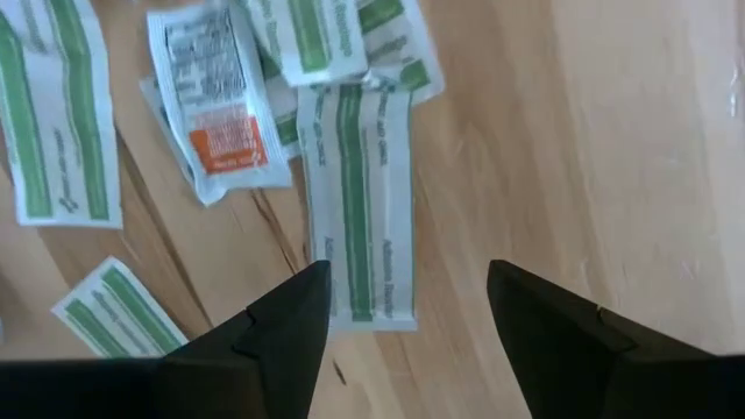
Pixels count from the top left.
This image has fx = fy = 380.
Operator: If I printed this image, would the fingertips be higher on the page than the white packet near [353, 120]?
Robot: No.
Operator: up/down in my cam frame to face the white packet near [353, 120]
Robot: Up.
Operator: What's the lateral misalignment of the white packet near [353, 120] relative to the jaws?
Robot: Left: 0.019 metres.
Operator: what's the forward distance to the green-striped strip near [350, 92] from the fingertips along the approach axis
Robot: 0.025 metres.
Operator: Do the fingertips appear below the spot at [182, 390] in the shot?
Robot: No.
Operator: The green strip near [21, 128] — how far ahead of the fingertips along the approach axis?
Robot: 0.026 metres.
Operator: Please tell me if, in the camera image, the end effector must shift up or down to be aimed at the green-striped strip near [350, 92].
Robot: Up.
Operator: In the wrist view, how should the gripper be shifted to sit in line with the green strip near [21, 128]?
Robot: Left: 0.126 metres and up: 0.038 metres.
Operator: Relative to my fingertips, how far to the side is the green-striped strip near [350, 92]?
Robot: Left: 0.019 metres.
